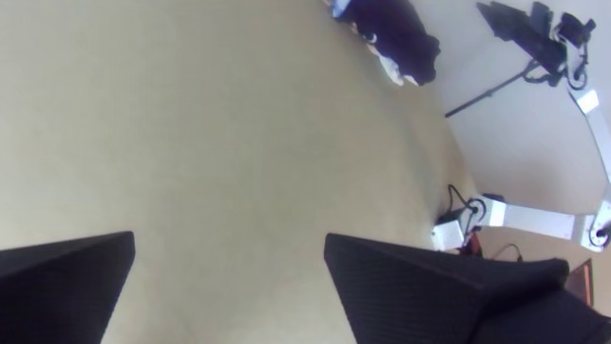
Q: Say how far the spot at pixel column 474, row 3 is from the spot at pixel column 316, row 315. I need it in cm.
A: 116.9
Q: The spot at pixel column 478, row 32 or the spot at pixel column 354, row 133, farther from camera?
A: spot at pixel column 478, row 32
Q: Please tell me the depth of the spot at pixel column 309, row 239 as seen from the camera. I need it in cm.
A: 43.4
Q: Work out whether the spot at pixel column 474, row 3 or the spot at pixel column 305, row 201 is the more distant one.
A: spot at pixel column 474, row 3
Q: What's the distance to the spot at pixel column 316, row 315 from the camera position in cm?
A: 40.7
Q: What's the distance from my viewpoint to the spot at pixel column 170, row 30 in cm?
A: 40.4
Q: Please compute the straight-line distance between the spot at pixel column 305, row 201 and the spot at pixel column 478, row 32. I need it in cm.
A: 107.9
